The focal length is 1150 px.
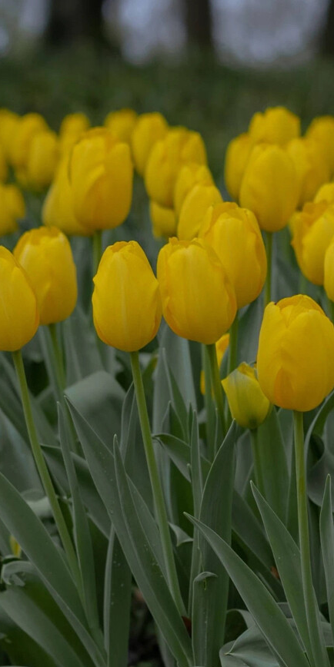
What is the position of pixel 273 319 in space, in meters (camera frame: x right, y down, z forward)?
(0.13, -0.02, 1.44)

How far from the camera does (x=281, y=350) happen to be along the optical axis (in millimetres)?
1436

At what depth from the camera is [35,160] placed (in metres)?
2.91

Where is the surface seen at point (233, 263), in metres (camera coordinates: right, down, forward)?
(0.09, -0.10, 1.63)

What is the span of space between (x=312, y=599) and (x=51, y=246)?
65cm

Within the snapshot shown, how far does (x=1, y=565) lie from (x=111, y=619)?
0.41 meters

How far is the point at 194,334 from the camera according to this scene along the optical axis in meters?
1.56

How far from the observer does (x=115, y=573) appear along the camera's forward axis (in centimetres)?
184

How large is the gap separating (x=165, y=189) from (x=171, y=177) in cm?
3

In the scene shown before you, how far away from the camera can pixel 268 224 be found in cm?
204

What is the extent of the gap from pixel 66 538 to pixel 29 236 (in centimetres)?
48

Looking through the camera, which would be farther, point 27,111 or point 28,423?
point 27,111

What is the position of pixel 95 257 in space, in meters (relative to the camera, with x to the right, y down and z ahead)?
(-0.14, -0.15, 2.28)

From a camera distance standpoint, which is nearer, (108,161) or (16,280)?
(16,280)

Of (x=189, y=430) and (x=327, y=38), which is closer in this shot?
(x=189, y=430)

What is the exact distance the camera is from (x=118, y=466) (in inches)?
64.6

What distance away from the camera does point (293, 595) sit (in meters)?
1.63

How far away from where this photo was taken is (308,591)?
1.57m

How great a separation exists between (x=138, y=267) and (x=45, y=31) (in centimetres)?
1265

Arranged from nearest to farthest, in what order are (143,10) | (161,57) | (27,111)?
(27,111) < (161,57) < (143,10)

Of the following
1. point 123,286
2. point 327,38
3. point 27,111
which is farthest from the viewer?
point 327,38

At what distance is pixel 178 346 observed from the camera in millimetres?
2210

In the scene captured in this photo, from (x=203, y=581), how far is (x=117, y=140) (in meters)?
0.87
